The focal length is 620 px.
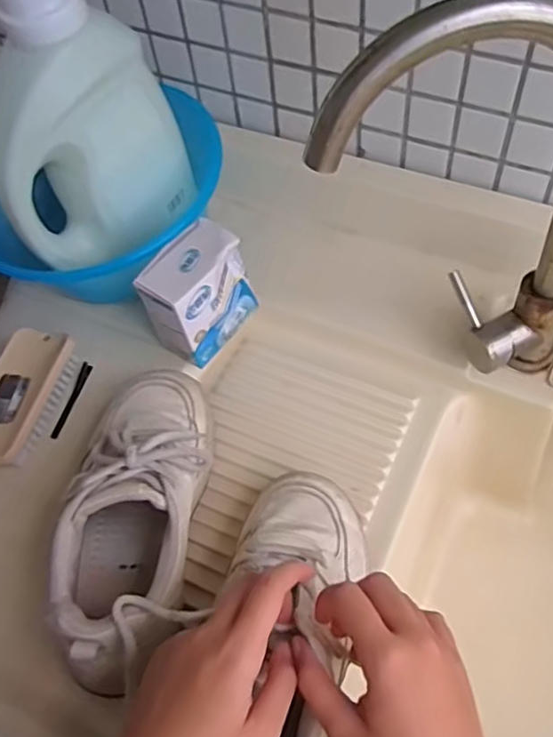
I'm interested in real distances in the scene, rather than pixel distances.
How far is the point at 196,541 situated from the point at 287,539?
10.7cm

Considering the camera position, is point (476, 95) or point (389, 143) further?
point (389, 143)

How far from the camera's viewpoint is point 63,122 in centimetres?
49.1

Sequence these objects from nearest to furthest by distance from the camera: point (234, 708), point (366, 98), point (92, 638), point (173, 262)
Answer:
1. point (234, 708)
2. point (366, 98)
3. point (92, 638)
4. point (173, 262)

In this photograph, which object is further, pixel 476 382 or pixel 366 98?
pixel 476 382

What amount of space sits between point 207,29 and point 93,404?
1.312 feet

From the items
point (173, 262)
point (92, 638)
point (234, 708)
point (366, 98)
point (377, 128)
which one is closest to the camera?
point (234, 708)

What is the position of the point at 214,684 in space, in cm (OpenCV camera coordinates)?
(-3.0, 15.6, 31.1)

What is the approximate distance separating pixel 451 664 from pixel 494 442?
0.330m

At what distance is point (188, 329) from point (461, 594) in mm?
399

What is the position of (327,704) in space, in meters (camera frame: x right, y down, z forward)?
(0.027, 0.176, 0.327)

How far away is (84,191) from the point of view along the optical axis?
54.7cm

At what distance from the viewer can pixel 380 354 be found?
69.7 cm

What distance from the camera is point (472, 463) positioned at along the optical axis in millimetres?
656

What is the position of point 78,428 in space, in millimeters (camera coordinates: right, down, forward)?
(-182, 56, 583)

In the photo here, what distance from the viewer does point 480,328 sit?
53.7cm

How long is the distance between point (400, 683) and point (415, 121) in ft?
1.664

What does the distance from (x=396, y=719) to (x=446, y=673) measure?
3.7 cm

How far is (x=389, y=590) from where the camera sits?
1.163 ft

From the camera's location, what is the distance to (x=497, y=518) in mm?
684

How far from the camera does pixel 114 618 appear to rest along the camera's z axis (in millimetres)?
382

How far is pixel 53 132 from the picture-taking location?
1.606ft

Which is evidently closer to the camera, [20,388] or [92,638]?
[92,638]
